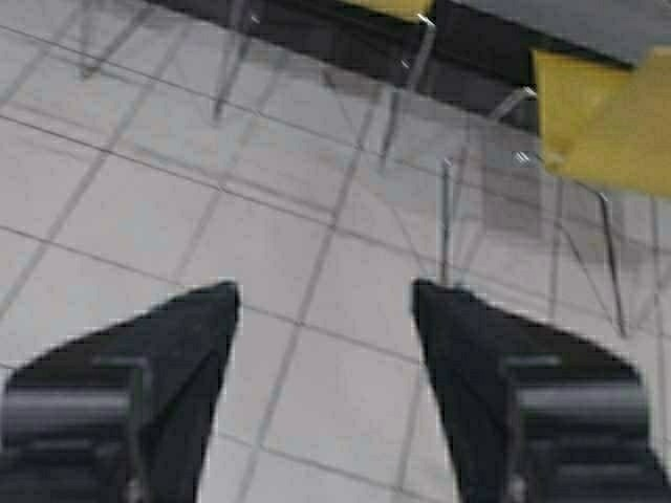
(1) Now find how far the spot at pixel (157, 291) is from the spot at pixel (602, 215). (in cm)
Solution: ~117.4 cm
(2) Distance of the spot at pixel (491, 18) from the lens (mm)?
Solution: ~2003 mm
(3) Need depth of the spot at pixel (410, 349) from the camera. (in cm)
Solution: ~152.8 cm
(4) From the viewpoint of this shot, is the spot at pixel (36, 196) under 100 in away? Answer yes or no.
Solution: Yes
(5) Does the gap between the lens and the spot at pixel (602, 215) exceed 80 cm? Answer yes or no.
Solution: Yes
